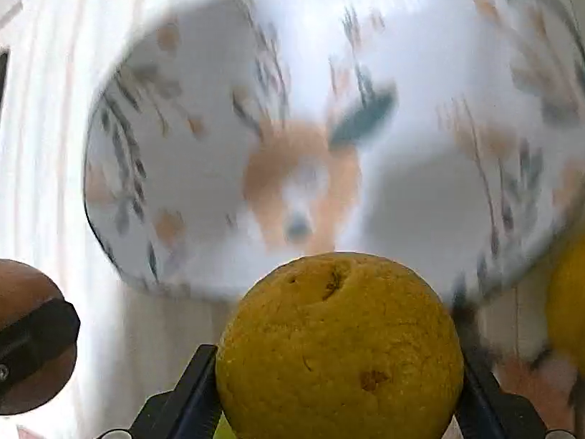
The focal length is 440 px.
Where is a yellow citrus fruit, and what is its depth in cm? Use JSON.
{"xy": [341, 359], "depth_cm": 8.9}
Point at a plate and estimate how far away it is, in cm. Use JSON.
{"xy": [401, 103], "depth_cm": 18.5}
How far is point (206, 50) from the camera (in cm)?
21.9
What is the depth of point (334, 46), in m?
0.197
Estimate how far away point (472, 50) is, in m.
0.171
